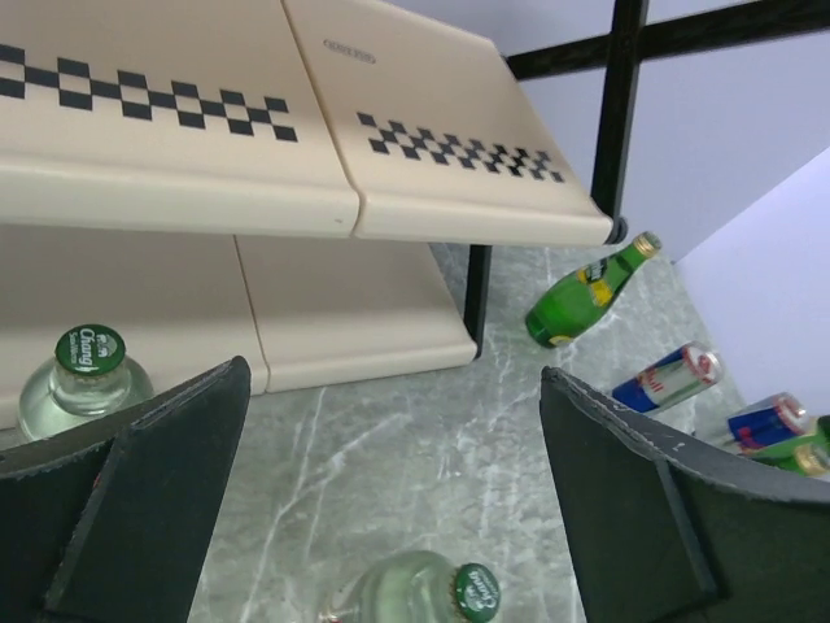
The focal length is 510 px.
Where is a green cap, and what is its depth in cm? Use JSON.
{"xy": [91, 351], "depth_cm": 22.7}
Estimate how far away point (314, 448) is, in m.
0.433
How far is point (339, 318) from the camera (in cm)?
48.9
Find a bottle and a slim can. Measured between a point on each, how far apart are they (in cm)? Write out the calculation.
Bottle: pixel (586, 292), depth ≈ 58.3 cm
Slim can: pixel (687, 370), depth ≈ 55.3 cm
Difference in the image plane ≈ 13.3 cm
Depth difference = 58.3 − 55.3 = 3.0 cm
Straight-line distance = √(difference in the image plane² + depth difference²) = √(13.3² + 3.0²) = 13.6 cm
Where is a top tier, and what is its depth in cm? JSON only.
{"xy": [162, 116], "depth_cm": 24.7}
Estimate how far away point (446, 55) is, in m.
0.440
